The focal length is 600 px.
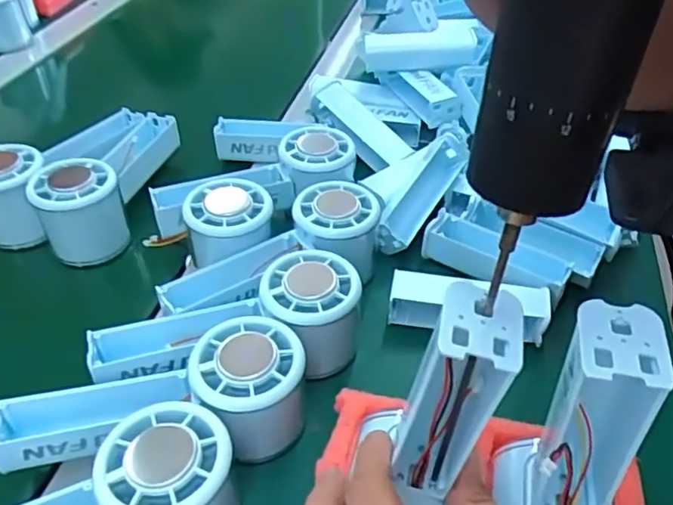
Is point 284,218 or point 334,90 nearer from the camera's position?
point 284,218

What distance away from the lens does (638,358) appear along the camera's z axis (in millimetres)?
173

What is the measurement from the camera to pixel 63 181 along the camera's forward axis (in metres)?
0.427

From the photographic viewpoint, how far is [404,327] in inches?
15.46

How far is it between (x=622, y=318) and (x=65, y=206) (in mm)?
354

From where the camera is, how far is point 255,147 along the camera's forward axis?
0.524 metres

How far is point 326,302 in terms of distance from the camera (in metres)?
0.334

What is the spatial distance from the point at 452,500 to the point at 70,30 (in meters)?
0.815

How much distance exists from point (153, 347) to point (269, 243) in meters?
0.097

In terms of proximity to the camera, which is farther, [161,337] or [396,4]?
[396,4]

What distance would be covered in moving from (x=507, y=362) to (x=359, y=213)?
22.8 cm

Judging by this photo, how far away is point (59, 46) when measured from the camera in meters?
0.804

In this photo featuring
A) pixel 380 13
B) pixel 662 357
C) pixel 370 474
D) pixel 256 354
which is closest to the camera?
pixel 662 357

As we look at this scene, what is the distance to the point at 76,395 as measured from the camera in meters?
0.311

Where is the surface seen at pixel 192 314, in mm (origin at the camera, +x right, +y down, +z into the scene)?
(-82, 36, 348)

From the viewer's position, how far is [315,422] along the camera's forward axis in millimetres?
338

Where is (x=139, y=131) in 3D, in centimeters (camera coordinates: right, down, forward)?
(-16.8, -10.3, 52.3)

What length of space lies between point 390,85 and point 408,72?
0.038 meters

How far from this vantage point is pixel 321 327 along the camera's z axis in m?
0.326

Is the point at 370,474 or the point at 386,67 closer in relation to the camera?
the point at 370,474

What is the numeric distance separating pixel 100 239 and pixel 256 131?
165mm

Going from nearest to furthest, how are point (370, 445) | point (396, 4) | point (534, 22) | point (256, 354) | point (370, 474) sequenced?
point (534, 22), point (370, 474), point (370, 445), point (256, 354), point (396, 4)

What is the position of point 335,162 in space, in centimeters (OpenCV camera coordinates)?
(0.0, -6.6, 43.6)
